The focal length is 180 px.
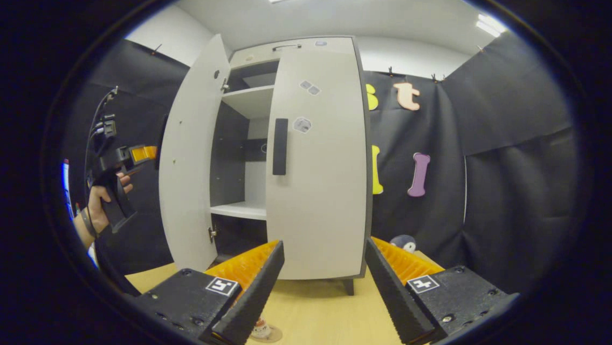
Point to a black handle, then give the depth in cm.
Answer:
[280,146], 41.4 cm

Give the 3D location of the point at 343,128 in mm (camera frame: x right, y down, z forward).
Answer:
(95, -130, 424)

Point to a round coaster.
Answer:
(271, 334)

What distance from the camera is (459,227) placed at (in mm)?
751

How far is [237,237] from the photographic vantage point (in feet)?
2.27

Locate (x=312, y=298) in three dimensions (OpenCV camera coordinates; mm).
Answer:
(10, 464, 423)

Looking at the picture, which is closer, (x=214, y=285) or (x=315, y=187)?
(x=214, y=285)

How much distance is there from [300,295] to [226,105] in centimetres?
81.9

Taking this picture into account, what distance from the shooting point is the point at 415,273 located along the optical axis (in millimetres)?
73

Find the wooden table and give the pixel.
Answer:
(318,313)

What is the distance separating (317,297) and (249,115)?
869 millimetres

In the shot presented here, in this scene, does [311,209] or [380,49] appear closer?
[311,209]

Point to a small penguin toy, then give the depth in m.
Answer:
(405, 241), 0.465 m

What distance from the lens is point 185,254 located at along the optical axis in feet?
1.18

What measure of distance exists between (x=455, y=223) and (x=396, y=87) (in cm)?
110.8

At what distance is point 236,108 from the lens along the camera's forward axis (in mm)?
640

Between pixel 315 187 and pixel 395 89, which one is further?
pixel 395 89

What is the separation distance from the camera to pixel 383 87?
0.93 m

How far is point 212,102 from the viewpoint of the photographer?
19.07 inches

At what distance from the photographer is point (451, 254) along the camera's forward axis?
0.75m

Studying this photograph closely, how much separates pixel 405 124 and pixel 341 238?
33.66 inches
